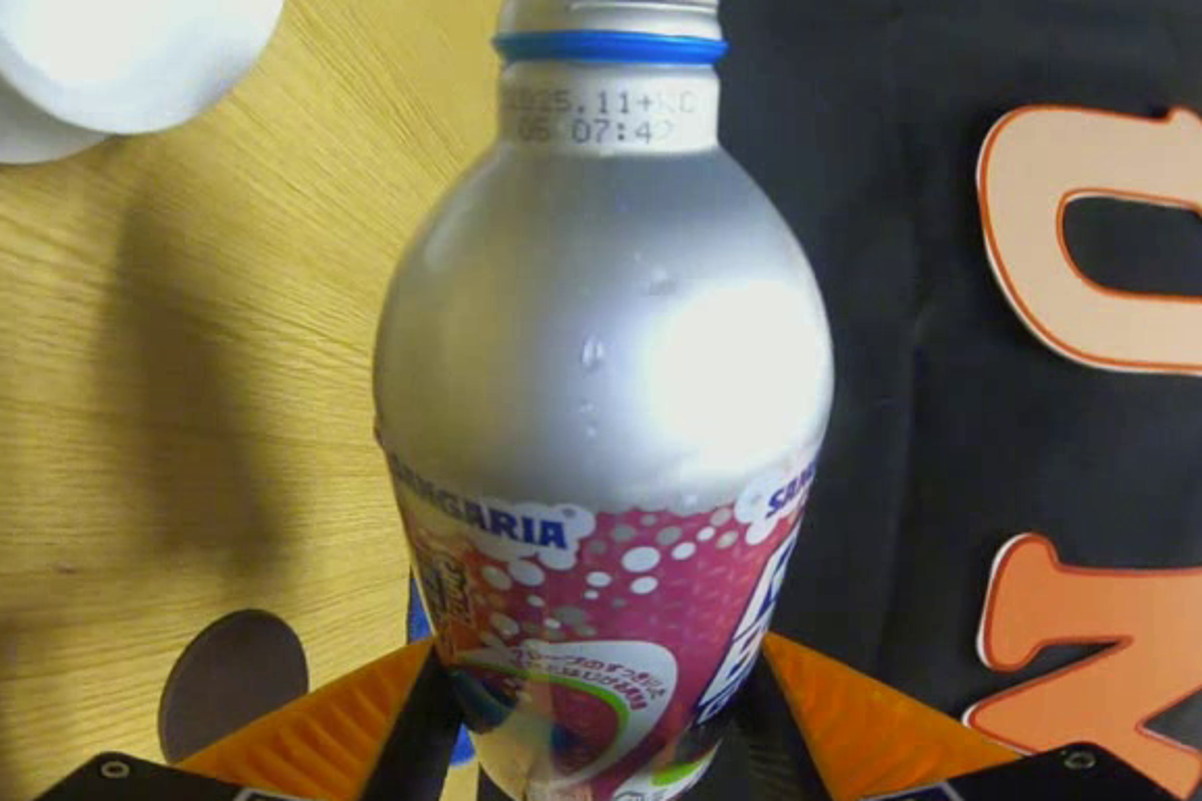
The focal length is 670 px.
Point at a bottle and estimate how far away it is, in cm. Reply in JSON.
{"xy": [606, 331], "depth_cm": 6.9}
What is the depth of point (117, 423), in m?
0.20
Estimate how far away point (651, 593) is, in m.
0.08
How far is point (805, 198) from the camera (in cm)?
55.7
